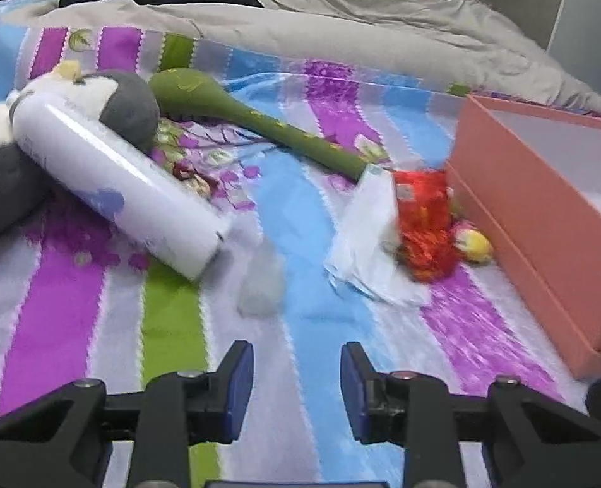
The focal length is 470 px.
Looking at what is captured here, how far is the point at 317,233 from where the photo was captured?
42.8 cm

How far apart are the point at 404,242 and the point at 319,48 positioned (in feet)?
1.377

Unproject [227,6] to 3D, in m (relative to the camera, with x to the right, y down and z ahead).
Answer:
(-0.135, -0.440, 0.792)

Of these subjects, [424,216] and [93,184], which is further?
[424,216]

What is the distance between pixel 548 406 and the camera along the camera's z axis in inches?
3.27

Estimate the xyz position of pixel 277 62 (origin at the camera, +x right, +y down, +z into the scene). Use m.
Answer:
(-0.034, -0.270, 0.669)

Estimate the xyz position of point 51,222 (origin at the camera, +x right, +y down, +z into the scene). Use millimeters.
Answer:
(-229, -20, 393)

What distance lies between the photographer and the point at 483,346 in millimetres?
343

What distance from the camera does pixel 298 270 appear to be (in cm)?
38.3

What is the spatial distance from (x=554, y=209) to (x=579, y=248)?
45mm

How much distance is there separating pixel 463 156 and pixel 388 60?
0.969ft

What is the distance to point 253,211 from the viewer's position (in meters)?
0.431

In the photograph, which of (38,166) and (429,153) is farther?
(429,153)

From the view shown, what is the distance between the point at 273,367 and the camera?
12.01 inches

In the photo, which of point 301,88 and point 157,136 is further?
point 301,88

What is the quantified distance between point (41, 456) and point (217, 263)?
0.324 meters

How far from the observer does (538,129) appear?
533 millimetres

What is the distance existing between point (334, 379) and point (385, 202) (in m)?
0.222

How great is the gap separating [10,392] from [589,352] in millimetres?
412

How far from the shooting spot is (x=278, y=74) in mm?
644

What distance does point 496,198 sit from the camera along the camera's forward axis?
44.4 centimetres

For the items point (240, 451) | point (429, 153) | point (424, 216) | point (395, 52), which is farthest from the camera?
point (395, 52)

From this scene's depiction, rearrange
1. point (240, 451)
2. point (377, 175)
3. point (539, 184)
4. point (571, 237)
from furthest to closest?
point (377, 175) → point (539, 184) → point (571, 237) → point (240, 451)
